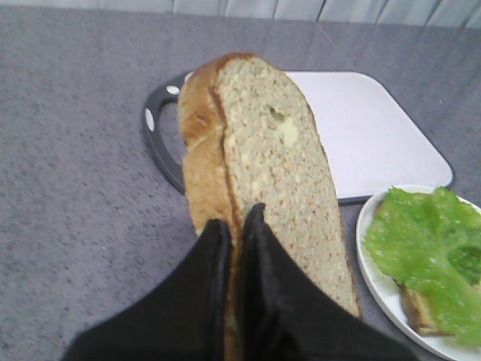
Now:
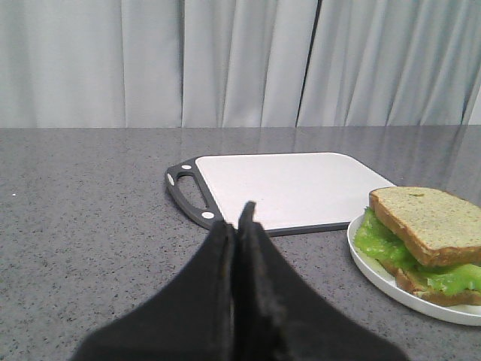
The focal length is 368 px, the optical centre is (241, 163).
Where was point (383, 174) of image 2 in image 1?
[412, 112]
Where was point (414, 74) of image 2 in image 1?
out of view
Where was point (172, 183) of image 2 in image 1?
[151, 126]
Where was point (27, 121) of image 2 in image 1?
out of view
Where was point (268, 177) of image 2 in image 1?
hidden
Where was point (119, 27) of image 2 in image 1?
out of view
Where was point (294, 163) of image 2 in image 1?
[308, 89]
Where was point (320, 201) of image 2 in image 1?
[331, 159]
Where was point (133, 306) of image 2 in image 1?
[87, 326]
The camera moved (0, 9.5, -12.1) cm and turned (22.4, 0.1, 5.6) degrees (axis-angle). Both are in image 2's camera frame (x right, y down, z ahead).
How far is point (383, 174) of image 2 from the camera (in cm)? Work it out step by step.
Same point in image 1: (412, 112)
Lens distortion: small
With the camera's turn undone = (412, 112) rotated by (-22.4, -0.1, -5.6) degrees = (415, 241)
Shift in y = 241 − 174 = 67 px
Pixels from centre = 241 − 163 = 78 px
Depth = (focal length × move down − pixels from centre × move ahead) / shift = (368 × 9.5 − 78 × (-12.1)) / 67 = (3496 − (-943.8)) / 67 = 4439.8 / 67 = 66.3 cm
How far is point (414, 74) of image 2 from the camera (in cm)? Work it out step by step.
Same point in image 1: out of view, so can't triangulate
Depth ≈ 95.4 cm
